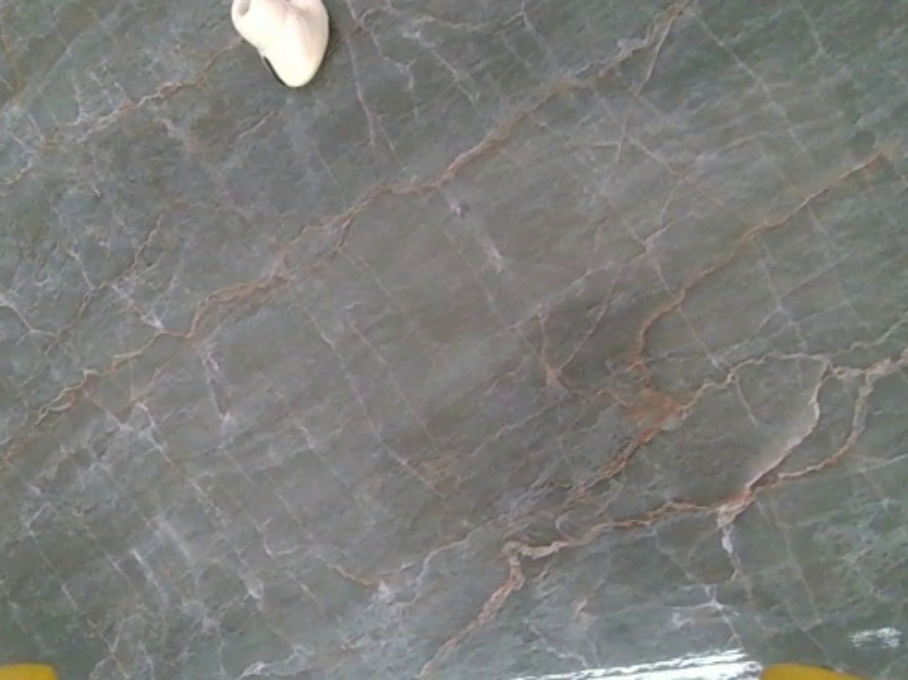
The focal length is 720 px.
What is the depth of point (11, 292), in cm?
19.9
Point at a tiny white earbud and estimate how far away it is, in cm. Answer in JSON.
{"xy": [282, 32], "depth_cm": 15.7}
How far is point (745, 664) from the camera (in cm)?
16.0
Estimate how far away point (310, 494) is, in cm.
18.2
